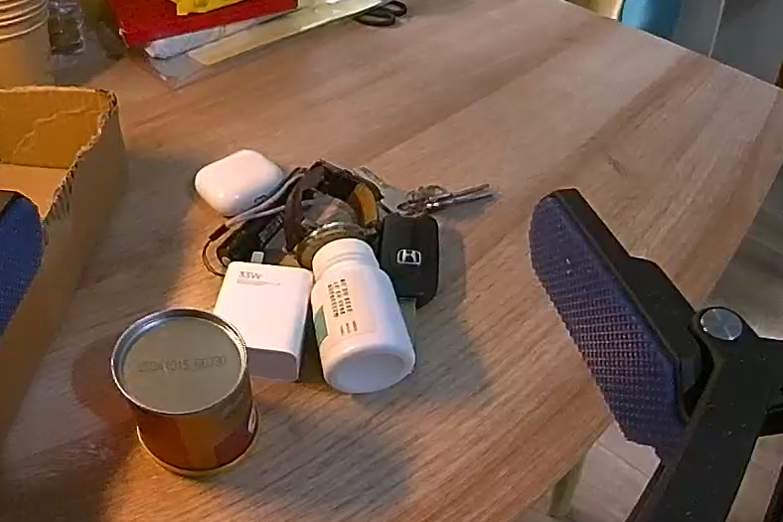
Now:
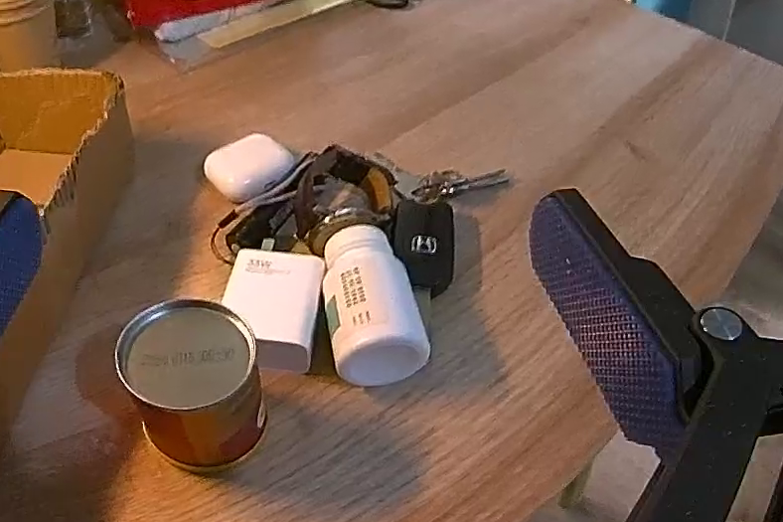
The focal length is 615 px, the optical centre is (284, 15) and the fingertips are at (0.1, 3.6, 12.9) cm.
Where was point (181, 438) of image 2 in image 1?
[176, 442]
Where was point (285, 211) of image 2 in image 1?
[275, 225]
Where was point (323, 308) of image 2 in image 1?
[311, 318]
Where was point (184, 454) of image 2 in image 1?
[178, 459]
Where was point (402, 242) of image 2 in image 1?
[389, 255]
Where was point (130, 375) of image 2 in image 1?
[126, 380]
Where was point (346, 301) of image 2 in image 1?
[333, 312]
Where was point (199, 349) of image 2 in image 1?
[193, 356]
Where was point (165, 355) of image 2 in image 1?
[160, 362]
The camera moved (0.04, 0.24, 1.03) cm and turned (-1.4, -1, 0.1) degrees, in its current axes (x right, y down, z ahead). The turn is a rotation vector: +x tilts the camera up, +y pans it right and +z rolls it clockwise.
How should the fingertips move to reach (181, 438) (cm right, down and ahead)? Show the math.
In image 1: (176, 442)
Lens distortion: too large to triangulate
Depth ~ 19.4 cm
Right of the camera ~ -4.0 cm
Down from the camera ~ 16.4 cm
From the fingertips = (right, down, depth) - fingertips = (-4.0, 16.4, 19.4) - (0.1, 3.6, 12.9) = (-4.1, 12.8, 6.5) cm
If I closed now, would that point be between the fingertips? no
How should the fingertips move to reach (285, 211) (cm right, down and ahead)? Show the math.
In image 1: (275, 225)
Lens distortion: small
Corrected for the turn = (275, 225) rotated by (1.4, 1, -0.1) degrees = (286, 208)
Shift in y = 208 - 211 = -3 px, too small to triangulate
Depth ~ 34.5 cm
Right of the camera ~ 0.1 cm
Down from the camera ~ 11.4 cm
From the fingertips = (right, down, depth) - fingertips = (0.1, 11.4, 34.5) - (0.1, 3.6, 12.9) = (0.0, 7.8, 21.6) cm
If I closed now, would that point be between the fingertips? no
